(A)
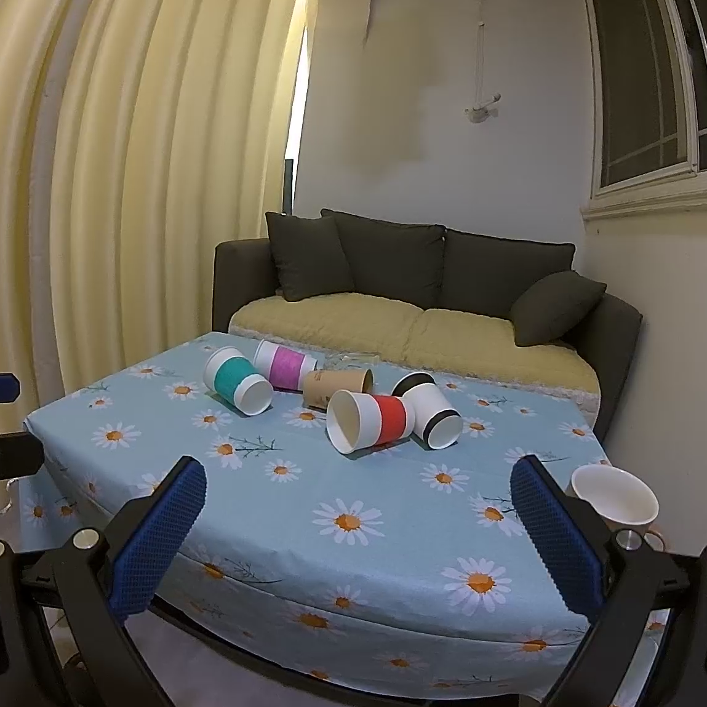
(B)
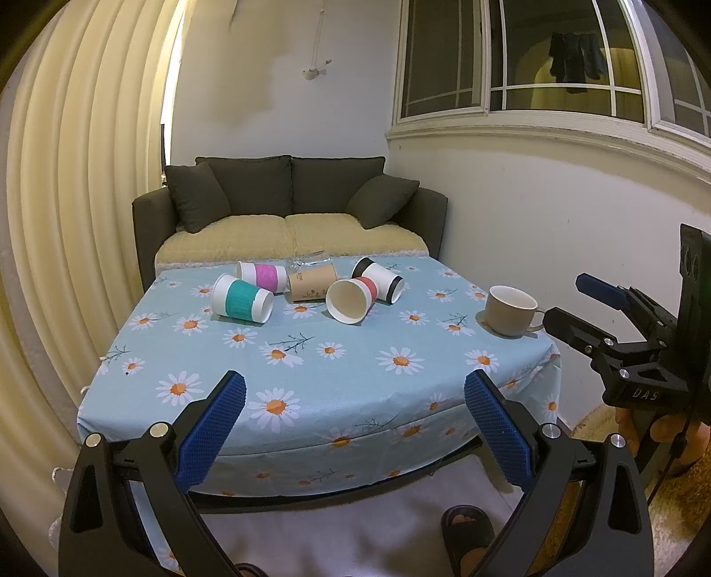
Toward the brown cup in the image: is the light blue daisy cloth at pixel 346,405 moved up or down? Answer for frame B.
Up.
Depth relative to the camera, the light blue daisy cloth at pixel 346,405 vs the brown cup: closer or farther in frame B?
Closer.
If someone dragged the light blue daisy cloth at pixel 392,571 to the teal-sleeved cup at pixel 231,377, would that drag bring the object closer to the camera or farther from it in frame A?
Farther.
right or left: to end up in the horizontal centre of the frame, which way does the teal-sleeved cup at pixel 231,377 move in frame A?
Right.
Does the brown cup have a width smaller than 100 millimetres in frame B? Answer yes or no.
Yes.
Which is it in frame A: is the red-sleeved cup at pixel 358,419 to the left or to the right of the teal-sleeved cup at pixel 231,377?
Right.
